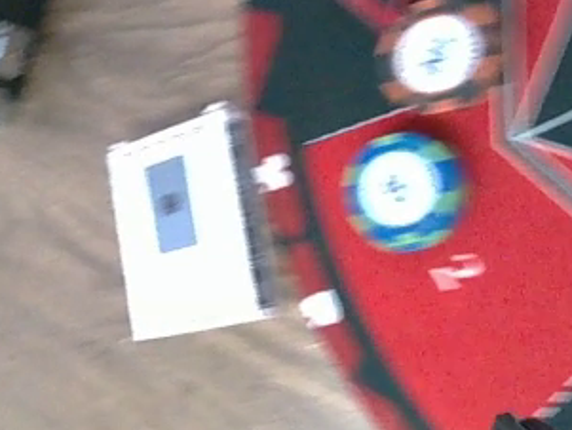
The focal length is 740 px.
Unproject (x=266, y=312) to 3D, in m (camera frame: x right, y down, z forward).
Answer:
(-0.008, 0.040, 0.305)

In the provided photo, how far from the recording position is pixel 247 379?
322 millimetres

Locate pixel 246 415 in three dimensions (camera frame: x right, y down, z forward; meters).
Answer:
(-0.018, 0.086, 0.322)

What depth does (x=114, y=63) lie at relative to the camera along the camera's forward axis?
0.368 m

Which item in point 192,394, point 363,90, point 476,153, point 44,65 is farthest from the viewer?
point 44,65

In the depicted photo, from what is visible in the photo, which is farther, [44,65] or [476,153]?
[44,65]

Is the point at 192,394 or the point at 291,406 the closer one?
the point at 291,406

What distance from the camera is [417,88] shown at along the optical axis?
10.32 inches

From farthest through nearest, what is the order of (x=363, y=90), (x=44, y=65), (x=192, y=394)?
(x=44, y=65) → (x=192, y=394) → (x=363, y=90)

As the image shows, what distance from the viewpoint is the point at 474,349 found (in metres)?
0.271

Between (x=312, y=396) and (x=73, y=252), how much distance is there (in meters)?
0.153

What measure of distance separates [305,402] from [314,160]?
9.8 centimetres

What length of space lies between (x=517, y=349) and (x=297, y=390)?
0.298 feet

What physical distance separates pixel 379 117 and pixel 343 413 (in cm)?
11.7

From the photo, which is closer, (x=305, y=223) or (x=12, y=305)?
(x=305, y=223)

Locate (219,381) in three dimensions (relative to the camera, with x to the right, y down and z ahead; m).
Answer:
(-0.030, 0.074, 0.330)

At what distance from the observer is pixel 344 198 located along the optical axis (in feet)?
0.976

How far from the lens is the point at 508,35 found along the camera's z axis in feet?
0.876

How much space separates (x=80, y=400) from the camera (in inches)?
14.76

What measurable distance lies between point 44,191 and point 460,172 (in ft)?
0.749

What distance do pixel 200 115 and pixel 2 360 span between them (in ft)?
0.626

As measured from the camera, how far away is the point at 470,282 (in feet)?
0.894

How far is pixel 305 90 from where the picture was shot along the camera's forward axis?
308 mm
